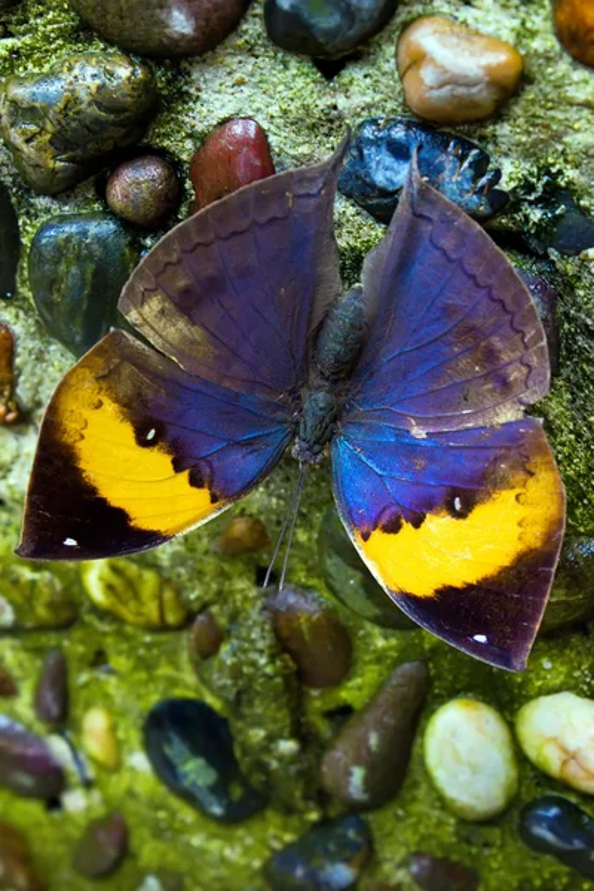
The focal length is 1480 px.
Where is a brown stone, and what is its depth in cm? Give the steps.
Location: (455, 70)
Endpoints: (397, 54), (516, 88)
Apparent size = √((516 − 397)² + (88 − 54)²) = 124 px
Real size ≈ 2.0 cm
Depth = focal length × real size ÷ apparent size = 1480 × 2.0 ÷ 124 = 23.9 cm
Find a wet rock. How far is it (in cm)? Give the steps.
Location: (435, 165)
Endpoints: (348, 156), (498, 181)
Apparent size = √((498 − 348)² + (181 − 156)²) = 152 px
Real size ≈ 2.5 cm
Depth = focal length × real size ÷ apparent size = 1480 × 2.5 ÷ 152 = 24.3 cm
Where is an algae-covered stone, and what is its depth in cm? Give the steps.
Location: (79, 276)
Endpoints: (72, 351), (86, 214)
Apparent size = √((86 − 72)² + (351 − 214)²) = 138 px
Real size ≈ 2.4 cm
Depth = focal length × real size ÷ apparent size = 1480 × 2.4 ÷ 138 = 25.7 cm
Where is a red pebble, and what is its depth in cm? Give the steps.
Location: (229, 161)
Endpoints: (192, 205), (262, 129)
Apparent size = √((262 − 192)² + (205 − 129)²) = 103 px
Real size ≈ 1.7 cm
Depth = focal length × real size ÷ apparent size = 1480 × 1.7 ÷ 103 = 24.4 cm
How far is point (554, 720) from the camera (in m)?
0.263
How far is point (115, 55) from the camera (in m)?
0.244
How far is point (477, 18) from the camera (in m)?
0.242
